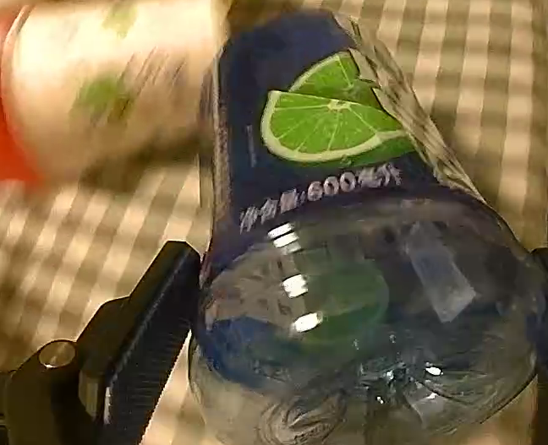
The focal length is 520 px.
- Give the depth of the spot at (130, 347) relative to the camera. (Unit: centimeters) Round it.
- 8 centimeters
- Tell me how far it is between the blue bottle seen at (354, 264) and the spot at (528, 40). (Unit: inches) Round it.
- 7 inches
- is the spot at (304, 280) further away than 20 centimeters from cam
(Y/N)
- N
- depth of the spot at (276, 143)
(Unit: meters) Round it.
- 0.11 meters
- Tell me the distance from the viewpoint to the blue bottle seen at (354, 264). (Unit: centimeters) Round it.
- 9 centimeters
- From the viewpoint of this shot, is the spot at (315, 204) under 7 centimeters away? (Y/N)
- N
